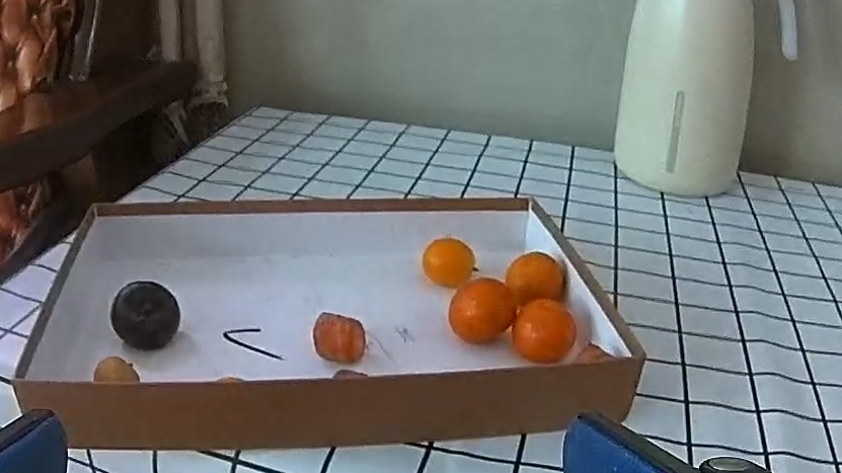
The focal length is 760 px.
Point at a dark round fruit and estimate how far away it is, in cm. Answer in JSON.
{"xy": [146, 314], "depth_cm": 45.3}
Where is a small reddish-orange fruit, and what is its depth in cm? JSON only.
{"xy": [483, 305], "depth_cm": 44.9}
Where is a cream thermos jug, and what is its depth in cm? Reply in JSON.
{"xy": [686, 76], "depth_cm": 63.9}
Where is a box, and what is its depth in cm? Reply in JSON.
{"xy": [253, 272], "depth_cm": 54.7}
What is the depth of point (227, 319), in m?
0.49
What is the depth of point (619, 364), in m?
0.38
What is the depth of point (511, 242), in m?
0.57
